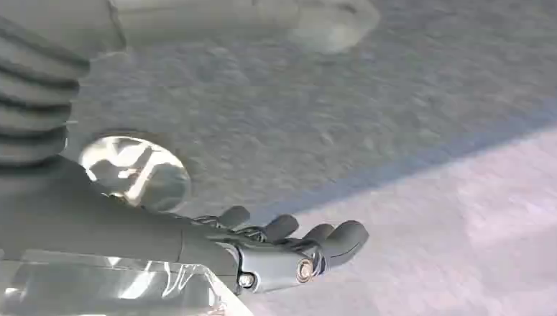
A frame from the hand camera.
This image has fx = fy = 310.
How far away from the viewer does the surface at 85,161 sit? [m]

1.03 meters

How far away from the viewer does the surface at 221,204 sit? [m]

1.18 meters

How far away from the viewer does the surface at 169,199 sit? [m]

1.15 meters

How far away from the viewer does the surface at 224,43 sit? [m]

0.83 meters

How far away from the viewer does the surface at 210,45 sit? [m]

0.83 meters

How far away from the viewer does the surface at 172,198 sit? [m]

1.15 meters

